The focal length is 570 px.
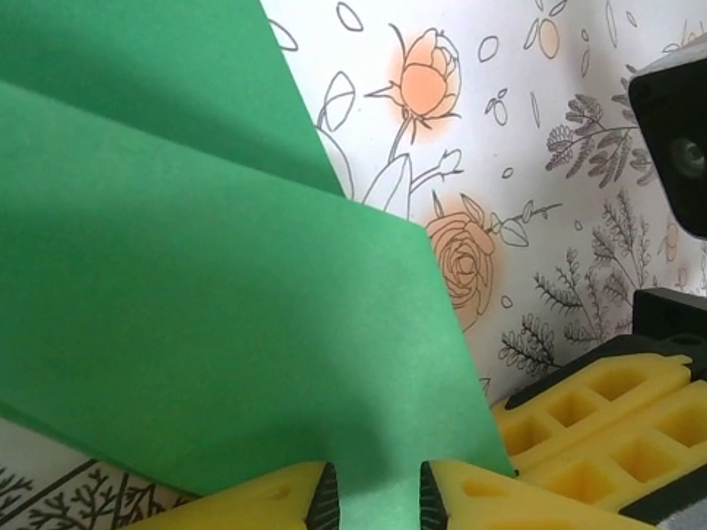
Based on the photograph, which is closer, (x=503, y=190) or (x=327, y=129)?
(x=327, y=129)

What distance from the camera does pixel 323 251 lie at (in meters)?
0.08

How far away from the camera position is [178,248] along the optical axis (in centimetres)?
7.2

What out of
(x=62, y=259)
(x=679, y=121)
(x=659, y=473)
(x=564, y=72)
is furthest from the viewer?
(x=564, y=72)

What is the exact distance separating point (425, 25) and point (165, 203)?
0.219 feet

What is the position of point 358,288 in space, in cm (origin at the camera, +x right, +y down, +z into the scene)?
(0.1, 0.4, 8.7)

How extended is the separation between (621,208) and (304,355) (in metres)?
0.13

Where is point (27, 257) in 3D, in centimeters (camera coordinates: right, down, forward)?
(-3.6, -0.1, 6.2)

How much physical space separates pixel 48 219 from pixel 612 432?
0.10 meters

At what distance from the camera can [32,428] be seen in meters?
0.07

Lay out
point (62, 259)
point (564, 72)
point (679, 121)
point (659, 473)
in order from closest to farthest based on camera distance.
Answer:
1. point (62, 259)
2. point (659, 473)
3. point (679, 121)
4. point (564, 72)

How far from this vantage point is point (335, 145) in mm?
97

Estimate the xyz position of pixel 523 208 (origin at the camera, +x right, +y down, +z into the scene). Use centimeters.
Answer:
(4.1, -1.4, 13.6)

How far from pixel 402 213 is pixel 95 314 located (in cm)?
5.9

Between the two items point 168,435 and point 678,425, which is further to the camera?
point 678,425

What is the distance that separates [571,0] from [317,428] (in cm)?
12.5

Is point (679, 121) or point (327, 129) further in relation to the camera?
point (679, 121)

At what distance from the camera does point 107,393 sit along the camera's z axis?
0.07 metres

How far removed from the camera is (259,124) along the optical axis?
86 mm

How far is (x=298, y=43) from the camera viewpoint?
0.09 m

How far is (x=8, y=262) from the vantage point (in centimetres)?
6.2

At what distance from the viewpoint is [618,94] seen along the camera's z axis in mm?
165

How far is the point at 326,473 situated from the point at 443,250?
53mm
